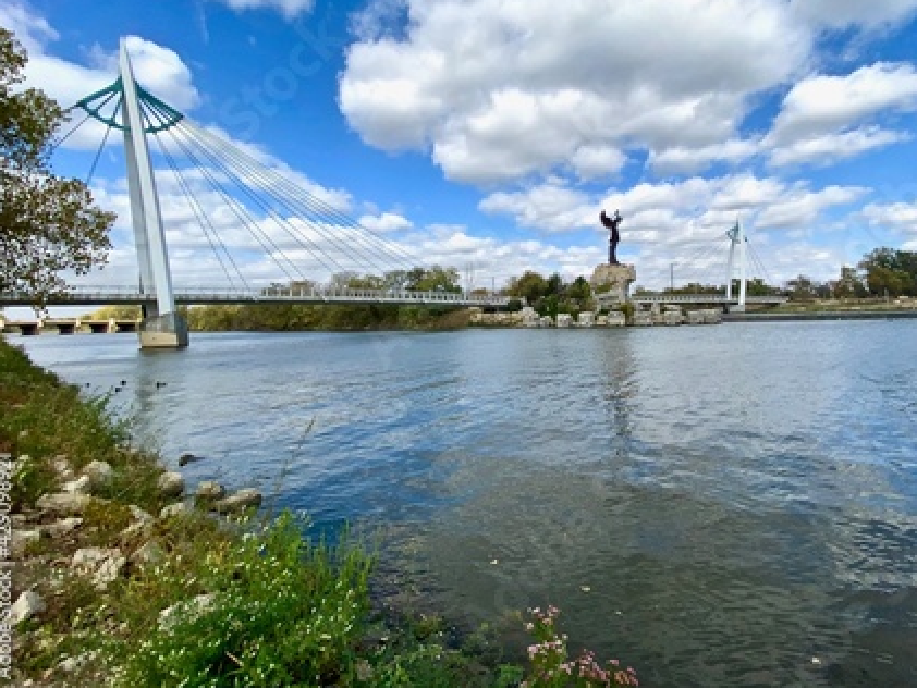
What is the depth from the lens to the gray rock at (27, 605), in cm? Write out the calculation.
Edges: (10, 618), (43, 599)
Physical size across the line of sight ≈ 30.0 cm
Size in pixels = √((43 − 10)² + (618 − 599)²) = 38 px
Focal length ≈ 540 px
Distance from the camera = focal length × physical size / size in pixels = 540 × 30.0 / 38 = 426.3 cm
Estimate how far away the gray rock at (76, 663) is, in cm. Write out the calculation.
Edges: (55, 667), (95, 657)
Physical size across the line of sight ≈ 28.0 cm
Size in pixels = √((95 − 55)² + (667 − 657)²) = 41 px
Distance from the camera = focal length × physical size / size in pixels = 540 × 28.0 / 41 = 368.8 cm
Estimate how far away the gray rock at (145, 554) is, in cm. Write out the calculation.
Edges: (131, 554), (164, 554)
Physical size across the line of sight ≈ 32.9 cm
Size in pixels = 164 − 131 = 33 px
Distance from the camera = focal length × physical size / size in pixels = 540 × 32.9 / 33 = 538.4 cm
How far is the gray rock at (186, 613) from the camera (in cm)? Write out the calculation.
Edges: (157, 622), (215, 598)
Physical size across the line of sight ≈ 42.4 cm
Size in pixels = √((215 − 157)² + (622 − 598)²) = 63 px
Distance from the camera = focal length × physical size / size in pixels = 540 × 42.4 / 63 = 363.4 cm
